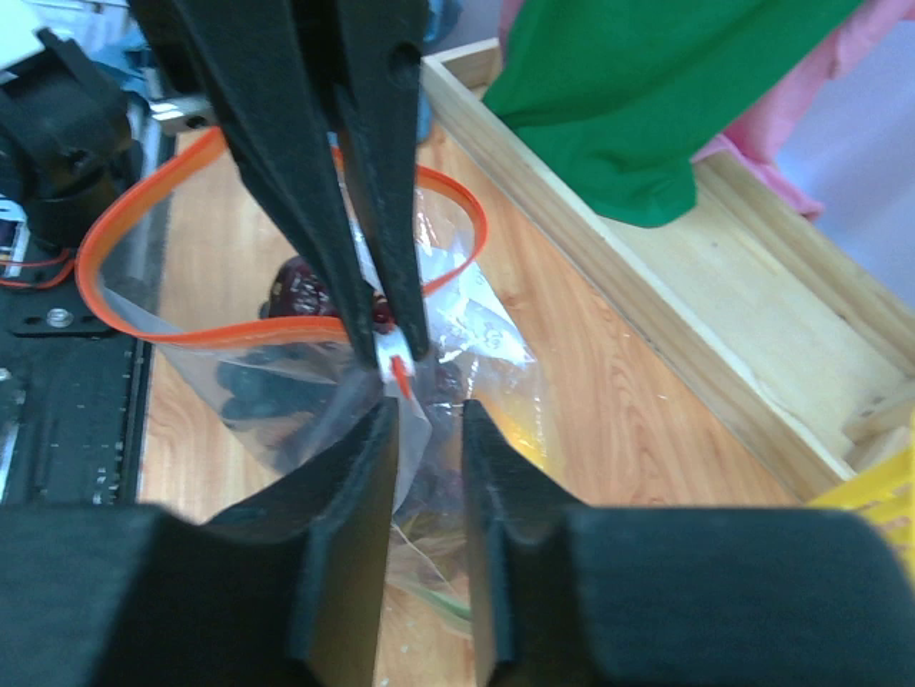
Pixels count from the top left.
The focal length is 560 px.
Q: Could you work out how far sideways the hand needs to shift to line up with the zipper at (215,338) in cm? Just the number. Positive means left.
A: 7.2
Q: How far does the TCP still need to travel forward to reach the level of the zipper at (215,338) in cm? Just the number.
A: 3.7
